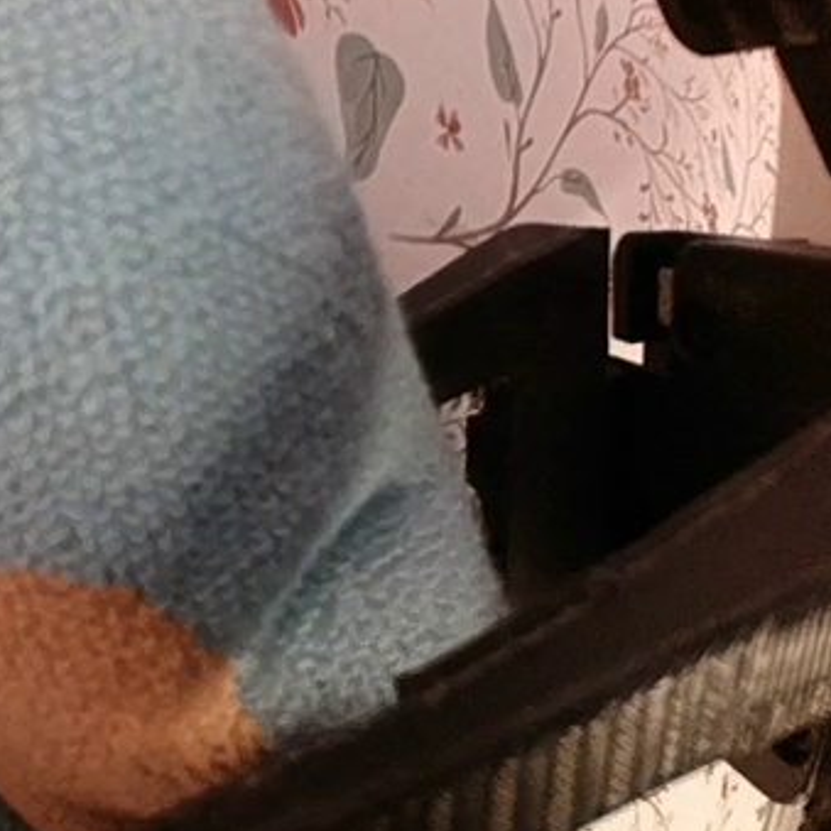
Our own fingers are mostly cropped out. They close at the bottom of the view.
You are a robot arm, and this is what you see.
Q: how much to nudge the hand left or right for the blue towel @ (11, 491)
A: Left by 2.3 centimeters
